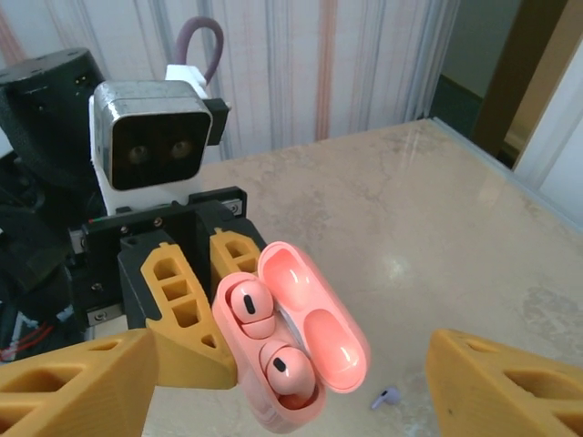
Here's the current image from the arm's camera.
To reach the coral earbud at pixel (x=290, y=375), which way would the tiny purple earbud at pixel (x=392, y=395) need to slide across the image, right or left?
Left
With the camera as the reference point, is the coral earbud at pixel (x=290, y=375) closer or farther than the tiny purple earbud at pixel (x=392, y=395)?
Closer
